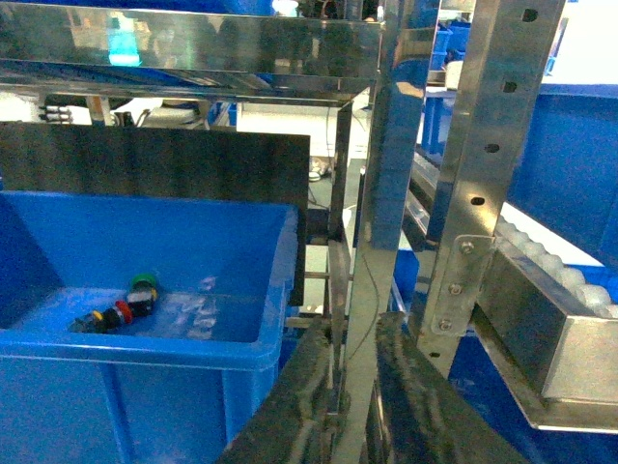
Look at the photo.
**How far must I translate sideways so my jaws align with the blue container at pixel (161,391)? In centimeters, please. Return JSON. Use signs: + is right.**
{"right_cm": -13.2}

**In the direction the fingers point, how far is the blue container at pixel (161,391) ahead of the jaws? In centimeters, please. Return JSON.**
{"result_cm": 12.7}

**In the picture from the camera on the wrist, what's the up/down difference between the blue container at pixel (161,391) and the gripper's direction line? In centimeters, please. Return JSON. Count up as positive.**
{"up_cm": -18.6}

